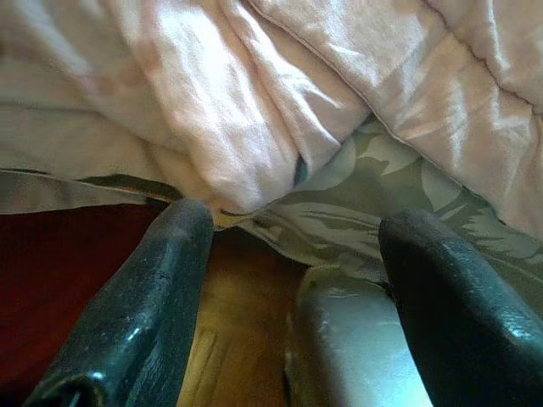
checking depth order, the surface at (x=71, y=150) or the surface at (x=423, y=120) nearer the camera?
the surface at (x=423, y=120)
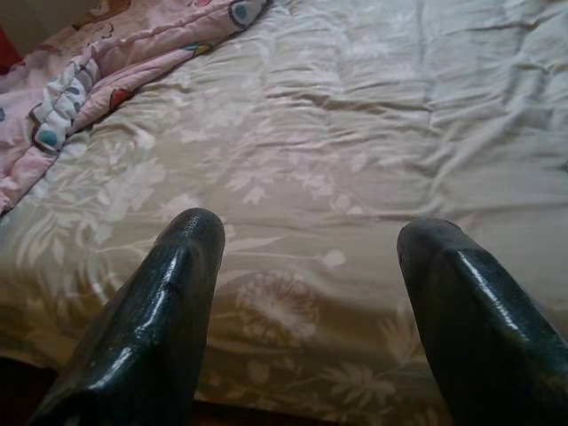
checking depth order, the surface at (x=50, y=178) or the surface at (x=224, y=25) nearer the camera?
the surface at (x=50, y=178)
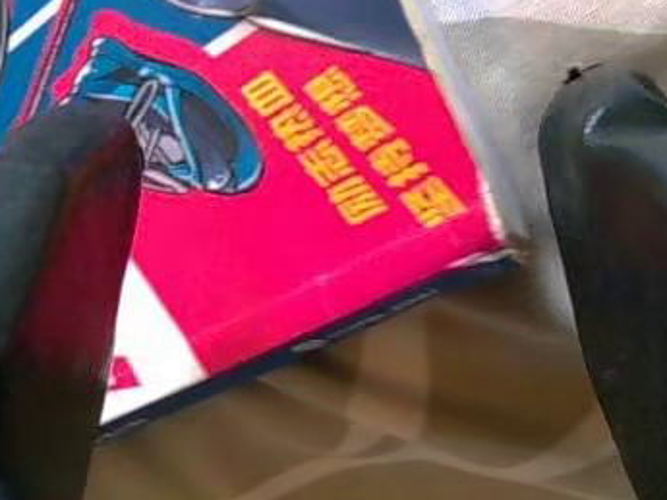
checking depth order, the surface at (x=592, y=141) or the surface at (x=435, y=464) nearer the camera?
the surface at (x=592, y=141)
